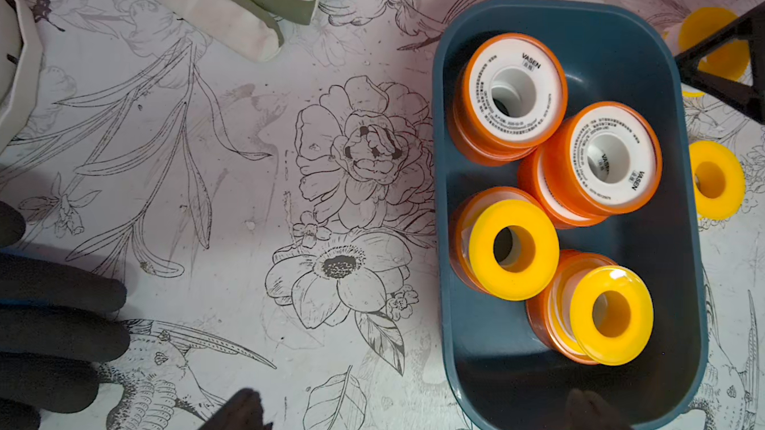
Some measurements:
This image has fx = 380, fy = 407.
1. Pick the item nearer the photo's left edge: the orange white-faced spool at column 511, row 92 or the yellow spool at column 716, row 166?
The orange white-faced spool
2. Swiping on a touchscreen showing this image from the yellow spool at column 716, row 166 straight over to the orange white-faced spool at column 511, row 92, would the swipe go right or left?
Left
